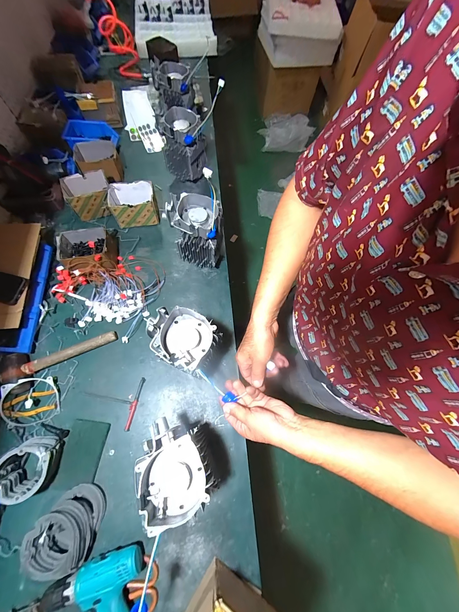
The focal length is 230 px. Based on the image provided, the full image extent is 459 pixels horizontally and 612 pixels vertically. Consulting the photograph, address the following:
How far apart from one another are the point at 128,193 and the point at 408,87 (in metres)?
0.824

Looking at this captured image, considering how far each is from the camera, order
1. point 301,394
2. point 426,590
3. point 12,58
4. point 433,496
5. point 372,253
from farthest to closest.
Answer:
point 426,590, point 12,58, point 301,394, point 433,496, point 372,253

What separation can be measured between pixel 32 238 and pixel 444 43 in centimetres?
90.6

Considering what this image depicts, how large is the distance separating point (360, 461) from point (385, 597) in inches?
53.89

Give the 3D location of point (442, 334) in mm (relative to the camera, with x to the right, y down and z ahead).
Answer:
(163, 22, 174)

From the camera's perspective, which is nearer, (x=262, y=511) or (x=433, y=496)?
(x=433, y=496)

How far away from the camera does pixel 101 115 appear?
0.914 meters

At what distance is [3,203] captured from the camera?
728 mm

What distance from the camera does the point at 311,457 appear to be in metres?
0.352

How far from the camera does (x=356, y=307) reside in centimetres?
24.3

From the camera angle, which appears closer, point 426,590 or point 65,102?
point 65,102

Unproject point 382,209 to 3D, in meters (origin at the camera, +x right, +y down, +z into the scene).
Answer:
(0.132, -0.083, 0.195)

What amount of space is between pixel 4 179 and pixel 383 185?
1045mm

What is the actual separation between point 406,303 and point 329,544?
1.461m

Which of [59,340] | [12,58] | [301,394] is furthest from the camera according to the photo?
[12,58]

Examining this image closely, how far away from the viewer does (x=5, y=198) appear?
71.9 cm

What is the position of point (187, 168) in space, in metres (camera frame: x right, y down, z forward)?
(-0.152, -0.501, 0.829)

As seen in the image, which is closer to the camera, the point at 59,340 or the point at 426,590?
the point at 59,340

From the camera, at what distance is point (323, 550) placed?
41.58 inches

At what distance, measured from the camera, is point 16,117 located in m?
0.800

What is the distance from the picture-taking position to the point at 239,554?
1.647 ft

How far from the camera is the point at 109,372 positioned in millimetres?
631

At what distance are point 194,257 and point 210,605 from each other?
2.406ft
